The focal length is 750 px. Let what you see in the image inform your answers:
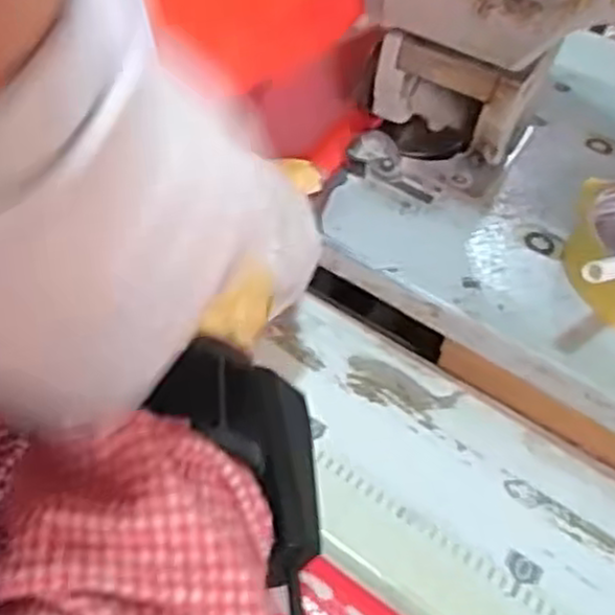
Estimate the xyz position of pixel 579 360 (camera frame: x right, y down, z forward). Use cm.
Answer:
(11.5, 1.9, 35.9)

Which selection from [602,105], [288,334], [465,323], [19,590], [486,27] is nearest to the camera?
[19,590]

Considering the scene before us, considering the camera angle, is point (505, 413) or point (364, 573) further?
point (505, 413)

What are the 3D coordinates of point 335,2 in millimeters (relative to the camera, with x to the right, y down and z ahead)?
(14, -145, 342)

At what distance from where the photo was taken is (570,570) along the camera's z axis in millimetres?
358

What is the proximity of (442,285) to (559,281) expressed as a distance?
0.185 ft

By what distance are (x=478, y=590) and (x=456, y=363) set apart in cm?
10.8

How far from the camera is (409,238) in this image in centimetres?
38.6

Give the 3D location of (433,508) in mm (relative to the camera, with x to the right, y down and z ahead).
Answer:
(51, 84, 362)

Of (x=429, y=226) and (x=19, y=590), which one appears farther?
(x=429, y=226)

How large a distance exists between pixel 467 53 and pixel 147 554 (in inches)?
10.44

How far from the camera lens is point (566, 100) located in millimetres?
484

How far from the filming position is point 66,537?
0.625 ft

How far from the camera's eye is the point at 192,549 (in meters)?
0.19

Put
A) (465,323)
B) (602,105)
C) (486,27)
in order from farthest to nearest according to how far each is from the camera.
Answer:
(602,105) > (465,323) > (486,27)

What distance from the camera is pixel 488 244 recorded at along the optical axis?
39.3 cm

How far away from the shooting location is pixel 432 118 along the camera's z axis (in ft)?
1.40

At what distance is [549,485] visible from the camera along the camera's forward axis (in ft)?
1.25

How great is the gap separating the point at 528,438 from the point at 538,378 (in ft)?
0.14

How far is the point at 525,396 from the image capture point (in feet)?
1.33

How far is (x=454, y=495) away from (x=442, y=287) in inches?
3.60

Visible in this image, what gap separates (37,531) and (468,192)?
0.971 feet

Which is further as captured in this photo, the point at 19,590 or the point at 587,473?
the point at 587,473
